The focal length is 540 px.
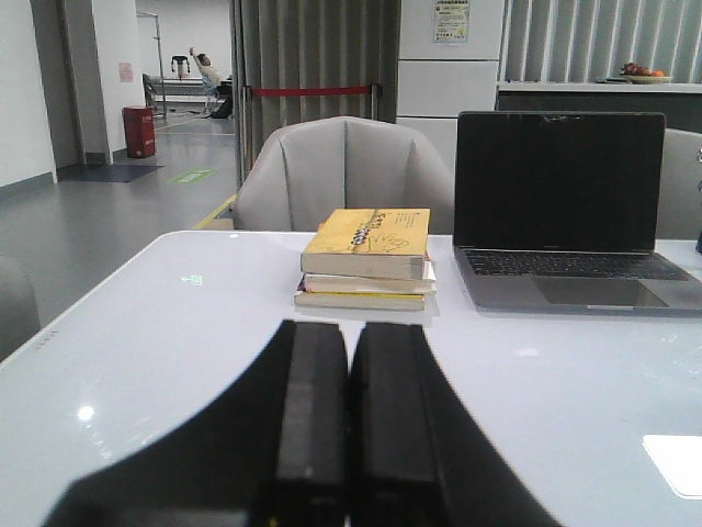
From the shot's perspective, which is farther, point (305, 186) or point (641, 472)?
point (305, 186)

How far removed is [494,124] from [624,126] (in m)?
0.188

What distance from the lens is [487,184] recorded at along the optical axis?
0.810 meters

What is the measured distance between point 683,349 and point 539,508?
581mm

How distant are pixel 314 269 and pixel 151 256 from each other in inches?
12.02

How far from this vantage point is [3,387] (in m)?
0.476

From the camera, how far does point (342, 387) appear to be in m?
0.094

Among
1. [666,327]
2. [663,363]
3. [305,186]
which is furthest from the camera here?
[305,186]

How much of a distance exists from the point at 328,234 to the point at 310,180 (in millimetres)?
487

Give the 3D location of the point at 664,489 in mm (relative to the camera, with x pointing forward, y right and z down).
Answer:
(367, 212, 169)

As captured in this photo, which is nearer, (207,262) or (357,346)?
(357,346)

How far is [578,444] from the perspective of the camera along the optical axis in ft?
1.344

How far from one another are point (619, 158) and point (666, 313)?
271 millimetres

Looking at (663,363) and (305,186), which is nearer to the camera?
(663,363)

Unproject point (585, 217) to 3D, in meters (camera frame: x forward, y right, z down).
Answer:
(0.812, 0.350, -0.032)

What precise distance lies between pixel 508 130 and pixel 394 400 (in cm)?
76.8

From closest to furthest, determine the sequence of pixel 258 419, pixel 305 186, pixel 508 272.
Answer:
pixel 258 419 < pixel 508 272 < pixel 305 186

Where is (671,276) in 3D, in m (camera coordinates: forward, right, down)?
(0.719, 0.424, 0.049)

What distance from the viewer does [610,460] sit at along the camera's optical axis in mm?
393

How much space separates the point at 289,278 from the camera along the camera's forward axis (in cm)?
72.4

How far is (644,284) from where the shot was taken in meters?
0.689

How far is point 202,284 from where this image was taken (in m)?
0.701

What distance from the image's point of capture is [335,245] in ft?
2.143
